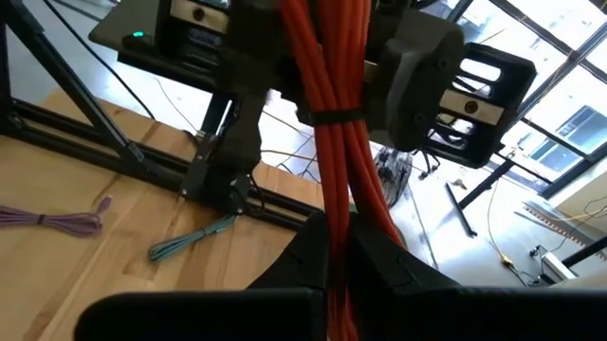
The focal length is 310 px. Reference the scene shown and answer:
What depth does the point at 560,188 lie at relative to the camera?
4.539 m

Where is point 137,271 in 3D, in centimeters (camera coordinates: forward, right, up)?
(44.9, -25.3, -14.9)

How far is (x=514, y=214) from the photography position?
3.767m

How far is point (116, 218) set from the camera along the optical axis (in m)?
0.491

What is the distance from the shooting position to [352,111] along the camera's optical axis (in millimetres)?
87

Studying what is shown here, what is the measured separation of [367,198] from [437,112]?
0.082 metres

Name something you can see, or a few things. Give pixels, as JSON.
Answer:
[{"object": "black tie", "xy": [331, 116]}]

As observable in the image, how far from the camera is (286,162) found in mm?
2250

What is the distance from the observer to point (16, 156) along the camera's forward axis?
48.7 centimetres

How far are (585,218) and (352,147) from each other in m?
5.609

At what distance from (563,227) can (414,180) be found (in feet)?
8.774

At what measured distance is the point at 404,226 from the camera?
2.572 m

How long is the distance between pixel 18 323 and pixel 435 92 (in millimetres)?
490

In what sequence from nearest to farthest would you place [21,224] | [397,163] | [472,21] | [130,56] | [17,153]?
[21,224]
[17,153]
[130,56]
[397,163]
[472,21]

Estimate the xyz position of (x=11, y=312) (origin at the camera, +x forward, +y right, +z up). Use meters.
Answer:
(0.353, -0.344, -0.164)

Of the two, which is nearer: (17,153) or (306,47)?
(306,47)

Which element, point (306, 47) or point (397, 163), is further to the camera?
point (397, 163)

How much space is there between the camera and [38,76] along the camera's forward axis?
1.874 feet
